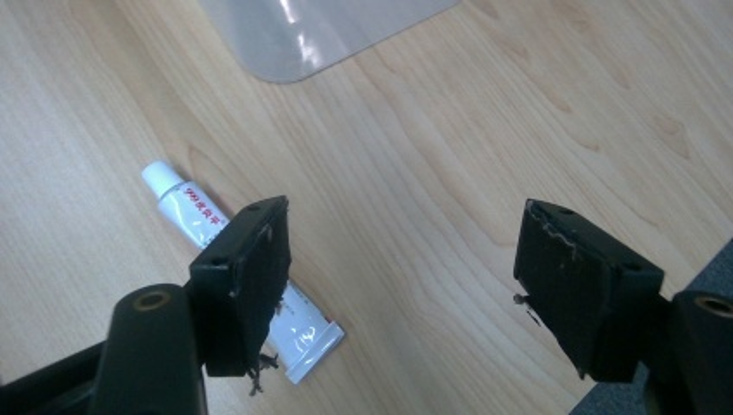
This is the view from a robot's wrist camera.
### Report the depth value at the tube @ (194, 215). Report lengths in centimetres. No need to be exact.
18cm

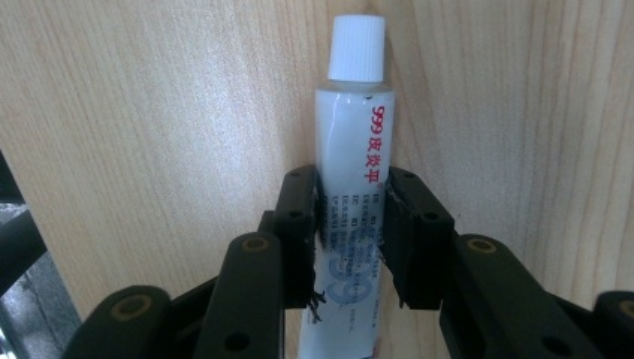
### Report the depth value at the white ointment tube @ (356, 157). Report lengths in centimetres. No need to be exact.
8cm

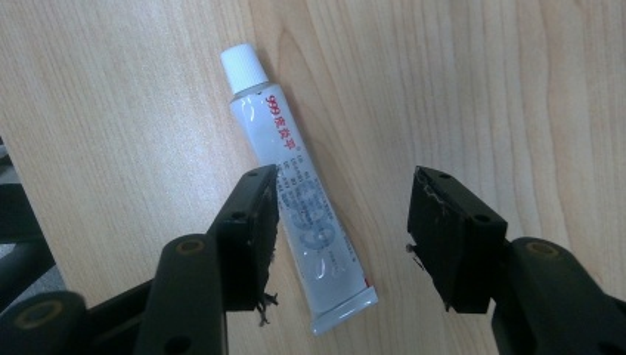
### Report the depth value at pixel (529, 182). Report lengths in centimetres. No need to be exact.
15cm

